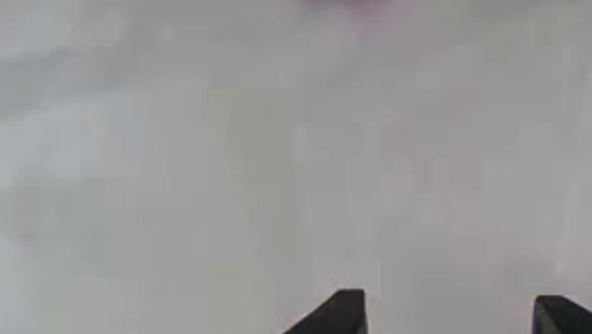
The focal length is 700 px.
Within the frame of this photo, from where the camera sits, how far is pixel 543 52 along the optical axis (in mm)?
231

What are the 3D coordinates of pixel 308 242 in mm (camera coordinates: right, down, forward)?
(4, 21, 194)

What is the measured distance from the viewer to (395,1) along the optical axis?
251 millimetres

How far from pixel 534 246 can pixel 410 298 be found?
3.9 centimetres

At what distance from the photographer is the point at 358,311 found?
0.315ft

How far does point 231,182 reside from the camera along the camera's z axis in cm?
20.9

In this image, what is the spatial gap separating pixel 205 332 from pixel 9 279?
0.182ft

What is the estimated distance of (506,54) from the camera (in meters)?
0.232

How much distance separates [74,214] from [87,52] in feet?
0.214

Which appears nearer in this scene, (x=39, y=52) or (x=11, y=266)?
(x=11, y=266)

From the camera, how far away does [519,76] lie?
0.225m

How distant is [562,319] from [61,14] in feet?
0.717

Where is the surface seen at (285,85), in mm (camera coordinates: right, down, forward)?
(-3, -26, 231)

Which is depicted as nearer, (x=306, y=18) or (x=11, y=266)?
(x=11, y=266)

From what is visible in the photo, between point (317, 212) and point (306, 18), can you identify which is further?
point (306, 18)

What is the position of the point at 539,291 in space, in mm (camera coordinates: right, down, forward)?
(65, 33, 178)

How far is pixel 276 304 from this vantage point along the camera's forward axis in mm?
183

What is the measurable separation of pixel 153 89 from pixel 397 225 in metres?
0.093

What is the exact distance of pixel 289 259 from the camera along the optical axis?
0.191 metres

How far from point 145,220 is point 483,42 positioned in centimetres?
12.5

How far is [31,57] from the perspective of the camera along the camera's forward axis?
0.246 meters
